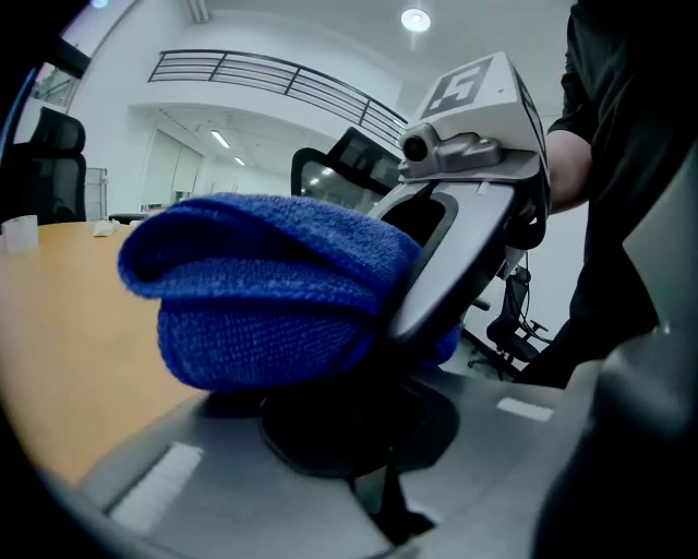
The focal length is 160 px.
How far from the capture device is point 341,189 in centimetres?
51.5

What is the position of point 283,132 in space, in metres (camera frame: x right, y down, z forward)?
(-1.400, -2.934, 2.604)

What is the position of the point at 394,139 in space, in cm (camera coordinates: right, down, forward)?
(98.3, -311.2, 306.2)

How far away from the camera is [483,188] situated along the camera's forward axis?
0.244 ft

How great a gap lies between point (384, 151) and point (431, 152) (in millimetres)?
575

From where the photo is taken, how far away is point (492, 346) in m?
1.614

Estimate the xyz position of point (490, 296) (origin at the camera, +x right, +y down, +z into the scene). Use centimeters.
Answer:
(183.7, 28.0, 178.6)

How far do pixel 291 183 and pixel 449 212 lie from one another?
468 millimetres

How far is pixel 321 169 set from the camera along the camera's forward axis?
457mm

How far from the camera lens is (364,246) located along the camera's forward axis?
0.068 meters

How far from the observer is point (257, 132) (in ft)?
8.666

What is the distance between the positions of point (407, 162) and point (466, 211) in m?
0.077

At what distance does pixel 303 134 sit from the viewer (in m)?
2.598

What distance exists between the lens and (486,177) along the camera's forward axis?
2.86 inches

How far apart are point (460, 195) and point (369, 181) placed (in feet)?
1.848

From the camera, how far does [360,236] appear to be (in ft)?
0.226
